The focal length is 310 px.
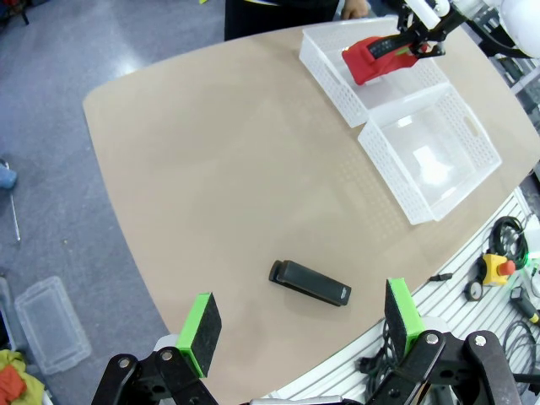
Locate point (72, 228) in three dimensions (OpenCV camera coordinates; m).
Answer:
(-0.956, 0.100, 1.266)

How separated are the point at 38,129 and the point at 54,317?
1051 mm

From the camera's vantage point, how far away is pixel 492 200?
1.943 feet

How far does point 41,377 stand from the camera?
99.9 centimetres

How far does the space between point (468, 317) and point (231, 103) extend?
2.486 ft

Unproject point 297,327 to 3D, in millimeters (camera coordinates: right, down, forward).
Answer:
(40, 179, 432)

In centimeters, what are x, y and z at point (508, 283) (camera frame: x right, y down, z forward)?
(70.6, 22.7, 69.6)

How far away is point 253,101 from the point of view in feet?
1.75

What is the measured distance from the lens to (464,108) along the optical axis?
1.857ft

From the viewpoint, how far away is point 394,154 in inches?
18.57

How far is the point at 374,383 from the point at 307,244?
34.1cm

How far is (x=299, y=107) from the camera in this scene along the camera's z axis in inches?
21.63

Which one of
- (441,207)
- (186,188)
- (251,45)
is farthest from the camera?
(251,45)

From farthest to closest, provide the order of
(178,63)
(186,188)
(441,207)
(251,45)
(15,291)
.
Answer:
(15,291)
(251,45)
(178,63)
(441,207)
(186,188)

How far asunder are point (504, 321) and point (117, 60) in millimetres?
2228

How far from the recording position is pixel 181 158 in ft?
1.56

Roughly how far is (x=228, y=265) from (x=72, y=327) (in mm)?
1175

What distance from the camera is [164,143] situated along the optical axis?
18.78 inches

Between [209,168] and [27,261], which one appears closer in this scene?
[209,168]

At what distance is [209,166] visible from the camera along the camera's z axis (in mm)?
481

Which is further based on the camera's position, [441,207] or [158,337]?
[158,337]

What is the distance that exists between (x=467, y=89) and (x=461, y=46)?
22.1 cm

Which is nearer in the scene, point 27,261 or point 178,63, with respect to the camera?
point 178,63
